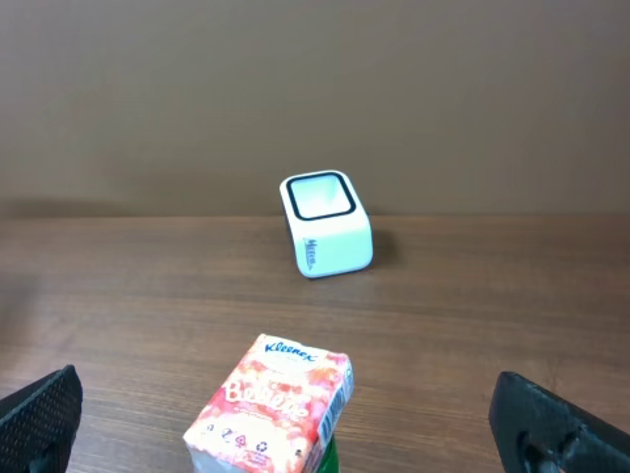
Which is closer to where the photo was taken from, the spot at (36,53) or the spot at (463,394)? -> spot at (463,394)
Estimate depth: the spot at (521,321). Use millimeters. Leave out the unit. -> 396
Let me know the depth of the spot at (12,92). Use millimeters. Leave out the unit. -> 668
